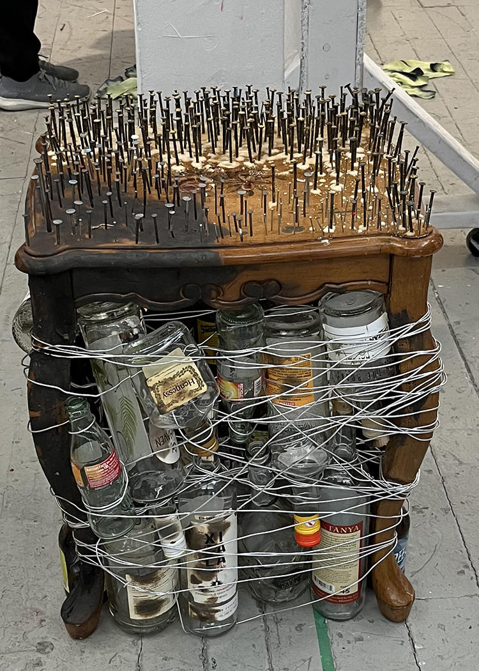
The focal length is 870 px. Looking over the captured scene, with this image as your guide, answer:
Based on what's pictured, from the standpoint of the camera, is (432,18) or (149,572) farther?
(432,18)

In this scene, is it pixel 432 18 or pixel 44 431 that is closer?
pixel 44 431

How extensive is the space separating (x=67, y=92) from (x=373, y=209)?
2594mm

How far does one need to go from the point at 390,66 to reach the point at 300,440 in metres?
2.76

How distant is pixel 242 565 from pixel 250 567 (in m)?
0.06

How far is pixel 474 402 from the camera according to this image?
1.99 meters

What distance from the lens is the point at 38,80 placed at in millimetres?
3531

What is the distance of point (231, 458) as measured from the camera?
1.43 m

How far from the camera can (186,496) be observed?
138 cm

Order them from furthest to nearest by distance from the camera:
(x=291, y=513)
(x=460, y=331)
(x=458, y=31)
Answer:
(x=458, y=31)
(x=460, y=331)
(x=291, y=513)

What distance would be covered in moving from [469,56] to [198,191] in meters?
2.89

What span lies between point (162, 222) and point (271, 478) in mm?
451

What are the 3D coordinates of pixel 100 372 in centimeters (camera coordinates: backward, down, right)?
(-129, 6, -21)

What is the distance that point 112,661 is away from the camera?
1435 mm

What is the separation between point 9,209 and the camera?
279cm

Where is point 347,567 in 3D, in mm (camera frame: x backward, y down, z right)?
(-1440, 385, 179)

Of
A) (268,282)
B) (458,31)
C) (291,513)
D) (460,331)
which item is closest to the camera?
(268,282)

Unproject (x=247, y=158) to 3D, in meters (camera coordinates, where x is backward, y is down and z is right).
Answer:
(-1.41, -0.29, 0.01)

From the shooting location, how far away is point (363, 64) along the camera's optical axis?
197 centimetres

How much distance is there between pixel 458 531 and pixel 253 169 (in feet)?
2.65

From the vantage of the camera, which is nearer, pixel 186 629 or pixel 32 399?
pixel 32 399

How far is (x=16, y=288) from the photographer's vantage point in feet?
7.94

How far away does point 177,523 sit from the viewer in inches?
52.9
